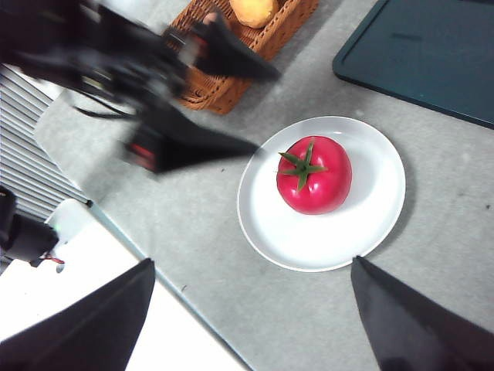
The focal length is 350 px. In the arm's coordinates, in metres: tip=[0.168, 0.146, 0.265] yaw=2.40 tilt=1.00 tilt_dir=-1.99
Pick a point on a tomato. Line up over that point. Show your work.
Tomato: at (314, 168)
Going straight down, the gripper lands at: (372, 348)
Error right in the image ≈ -0.018 m
Error up in the image ≈ 0.154 m
Image right, in the arm's axes = (cos(yaw), sin(yaw)) = (cos(2.40), sin(2.40)) = (-0.737, 0.675)
Image up, in the arm's axes = (-sin(yaw), cos(yaw)) = (-0.675, -0.737)
Move = error right × image right + error up × image up = -0.018 × (-0.737, 0.675) + 0.154 × (-0.675, -0.737) = (-0.091, -0.126) m
Goal = tip + move = (0.168, 0.146) + (-0.091, -0.126) = (0.077, 0.020) m
Distance to move = √((-0.091)² + (-0.126)²) = 0.155 m
Already lined up (within 0.02 m)? 0.155 ≥ 0.02, so no
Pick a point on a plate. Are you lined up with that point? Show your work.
Plate: at (294, 239)
Going straight down, the gripper lands at: (372, 348)
Error right in the image ≈ -0.063 m
Error up in the image ≈ 0.109 m
Image right, in the arm's axes = (cos(yaw), sin(yaw)) = (cos(2.40), sin(2.40)) = (-0.737, 0.675)
Image up, in the arm's axes = (-sin(yaw), cos(yaw)) = (-0.675, -0.737)
Move = error right × image right + error up × image up = -0.063 × (-0.737, 0.675) + 0.109 × (-0.675, -0.737) = (-0.027, -0.123) m
Goal = tip + move = (0.168, 0.146) + (-0.027, -0.123) = (0.141, 0.023) m
Distance to move = √((-0.027)² + (-0.123)²) = 0.126 m
Lined up (within 0.02 m)? 0.126 ≥ 0.02, so no
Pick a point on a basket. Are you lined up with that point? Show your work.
Basket: at (217, 94)
Going straight down, the gripper lands at: (372, 348)
Error right in the image ≈ -0.133 m
Error up in the image ≈ 0.296 m
Image right, in the arm's axes = (cos(yaw), sin(yaw)) = (cos(2.40), sin(2.40)) = (-0.737, 0.675)
Image up, in the arm's axes = (-sin(yaw), cos(yaw)) = (-0.675, -0.737)
Move = error right × image right + error up × image up = -0.133 × (-0.737, 0.675) + 0.296 × (-0.675, -0.737) = (-0.102, -0.308) m
Goal = tip + move = (0.168, 0.146) + (-0.102, -0.308) = (0.066, -0.162) m
Distance to move = √((-0.102)² + (-0.308)²) = 0.324 m
Lined up (within 0.02 m)? 0.324 ≥ 0.02, so no
